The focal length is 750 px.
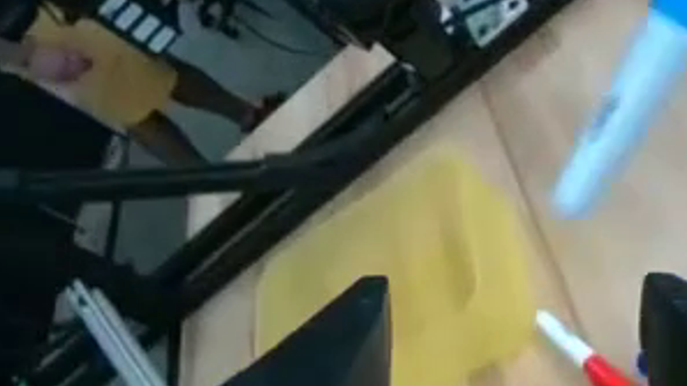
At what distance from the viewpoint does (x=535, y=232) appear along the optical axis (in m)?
0.471

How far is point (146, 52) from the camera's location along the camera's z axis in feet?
6.113

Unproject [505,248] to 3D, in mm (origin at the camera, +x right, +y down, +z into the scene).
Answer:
(101, 34, 456)

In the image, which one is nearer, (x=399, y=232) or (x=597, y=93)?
(x=597, y=93)

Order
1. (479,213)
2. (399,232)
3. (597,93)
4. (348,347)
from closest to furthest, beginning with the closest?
(348,347)
(479,213)
(597,93)
(399,232)

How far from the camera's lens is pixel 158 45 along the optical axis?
184.2 cm

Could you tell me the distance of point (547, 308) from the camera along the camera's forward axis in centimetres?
43.6

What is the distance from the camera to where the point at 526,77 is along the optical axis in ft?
1.814

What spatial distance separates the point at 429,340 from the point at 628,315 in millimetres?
122

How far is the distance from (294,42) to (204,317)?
47.75 inches

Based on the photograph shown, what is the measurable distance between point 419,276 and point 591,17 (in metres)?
0.226

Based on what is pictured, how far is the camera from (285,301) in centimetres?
54.8

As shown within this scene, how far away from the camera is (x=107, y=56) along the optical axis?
1.901 meters

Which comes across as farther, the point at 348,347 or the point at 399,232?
the point at 399,232

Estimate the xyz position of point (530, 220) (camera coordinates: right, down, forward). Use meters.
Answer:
(0.123, 0.018, 0.480)

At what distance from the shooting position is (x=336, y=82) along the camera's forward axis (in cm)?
75.9

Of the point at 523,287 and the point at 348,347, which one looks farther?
the point at 523,287

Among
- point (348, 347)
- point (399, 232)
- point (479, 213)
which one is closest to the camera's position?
point (348, 347)

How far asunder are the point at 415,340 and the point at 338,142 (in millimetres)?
233

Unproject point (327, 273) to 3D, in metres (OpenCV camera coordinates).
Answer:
(-0.009, 0.059, 0.556)

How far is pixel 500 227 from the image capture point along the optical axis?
45.9cm

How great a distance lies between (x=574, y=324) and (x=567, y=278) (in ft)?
0.102

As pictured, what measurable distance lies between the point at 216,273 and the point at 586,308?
40.2cm
